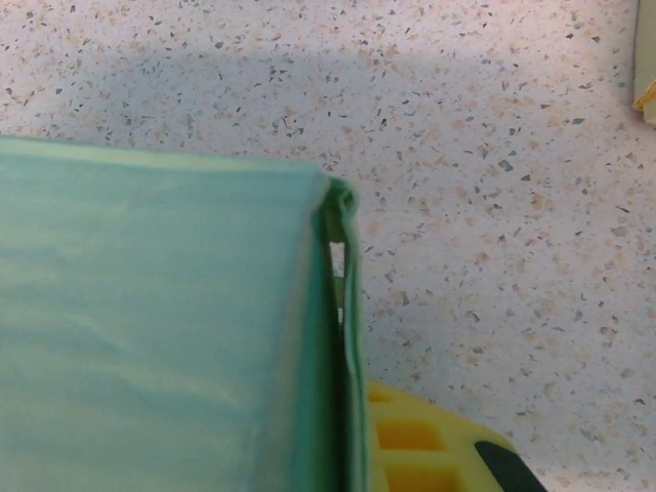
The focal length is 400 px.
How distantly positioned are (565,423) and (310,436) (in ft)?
0.302

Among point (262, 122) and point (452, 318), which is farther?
point (262, 122)

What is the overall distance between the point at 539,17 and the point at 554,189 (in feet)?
0.211

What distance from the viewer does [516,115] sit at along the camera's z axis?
0.451 feet

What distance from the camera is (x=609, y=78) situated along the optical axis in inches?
5.29

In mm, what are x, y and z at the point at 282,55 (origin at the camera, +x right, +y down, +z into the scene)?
(-19, -76, 157)

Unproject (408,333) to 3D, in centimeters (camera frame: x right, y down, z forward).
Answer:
(2.6, 2.7, 13.0)

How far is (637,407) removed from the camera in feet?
0.379

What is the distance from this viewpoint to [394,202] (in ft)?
0.456

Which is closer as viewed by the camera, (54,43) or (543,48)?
(543,48)

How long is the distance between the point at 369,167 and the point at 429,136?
0.078ft

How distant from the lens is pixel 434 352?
0.419 ft

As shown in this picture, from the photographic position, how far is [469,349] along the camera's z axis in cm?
12.6

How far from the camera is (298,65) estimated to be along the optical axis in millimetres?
155

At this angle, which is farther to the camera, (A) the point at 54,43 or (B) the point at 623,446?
(A) the point at 54,43

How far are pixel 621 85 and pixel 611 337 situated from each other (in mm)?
84

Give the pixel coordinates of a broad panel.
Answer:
(154, 328)

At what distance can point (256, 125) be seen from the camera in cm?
15.3
